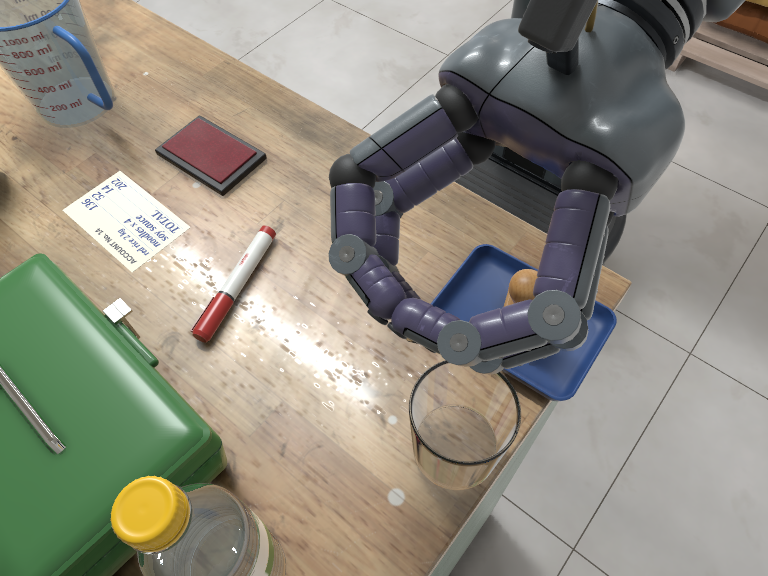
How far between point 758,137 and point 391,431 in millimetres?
1971

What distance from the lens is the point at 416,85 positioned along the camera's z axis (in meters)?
2.114

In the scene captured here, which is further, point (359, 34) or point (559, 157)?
point (359, 34)

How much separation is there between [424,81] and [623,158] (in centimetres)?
200.4

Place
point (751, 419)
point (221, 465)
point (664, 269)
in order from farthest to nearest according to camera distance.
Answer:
1. point (664, 269)
2. point (751, 419)
3. point (221, 465)

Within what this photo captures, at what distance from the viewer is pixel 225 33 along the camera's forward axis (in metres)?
2.299

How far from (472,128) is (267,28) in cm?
227.5

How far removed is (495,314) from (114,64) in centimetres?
73.2

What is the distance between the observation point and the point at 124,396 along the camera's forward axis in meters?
0.446

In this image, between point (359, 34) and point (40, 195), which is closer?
point (40, 195)

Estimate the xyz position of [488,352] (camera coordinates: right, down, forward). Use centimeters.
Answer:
(4.4, 2.7, 25.2)

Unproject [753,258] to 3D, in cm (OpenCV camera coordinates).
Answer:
(104.6, -8.4, 169.0)

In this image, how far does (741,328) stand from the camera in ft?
5.160

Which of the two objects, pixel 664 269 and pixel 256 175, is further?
pixel 664 269

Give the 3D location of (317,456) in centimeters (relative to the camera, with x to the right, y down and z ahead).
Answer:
(-5.6, 14.2, 50.2)

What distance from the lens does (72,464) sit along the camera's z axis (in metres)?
0.420

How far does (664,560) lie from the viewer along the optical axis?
1.281 metres

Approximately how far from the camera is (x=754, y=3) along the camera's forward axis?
200.5 cm

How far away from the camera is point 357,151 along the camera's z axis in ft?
0.930

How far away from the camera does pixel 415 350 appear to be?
553 mm

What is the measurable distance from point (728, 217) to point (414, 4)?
1420 mm

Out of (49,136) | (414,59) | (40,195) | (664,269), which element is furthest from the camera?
(414,59)

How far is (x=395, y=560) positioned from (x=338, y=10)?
231.8cm
